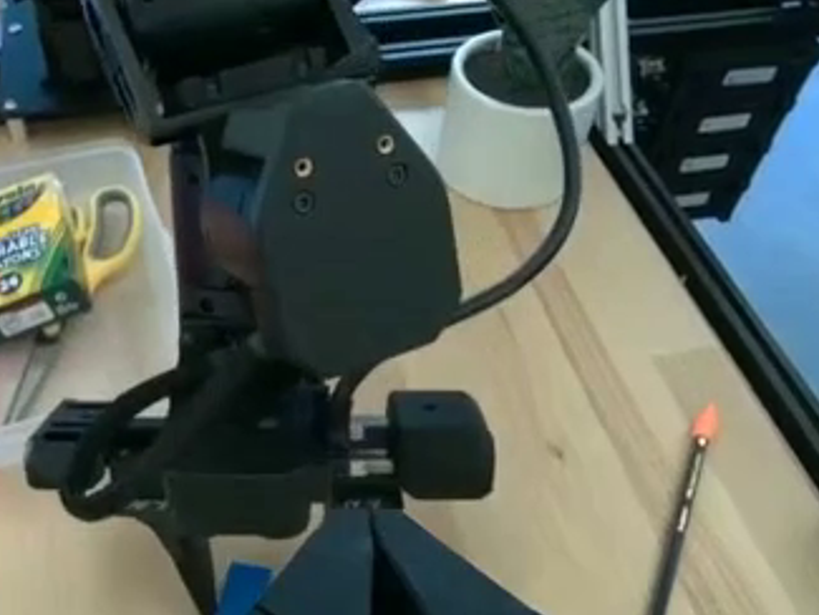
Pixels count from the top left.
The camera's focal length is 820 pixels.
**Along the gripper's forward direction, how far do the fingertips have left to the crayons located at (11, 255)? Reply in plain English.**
It's 0.371 m.

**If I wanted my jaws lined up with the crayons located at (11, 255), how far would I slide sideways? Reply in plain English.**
It comes to 0.172 m left.

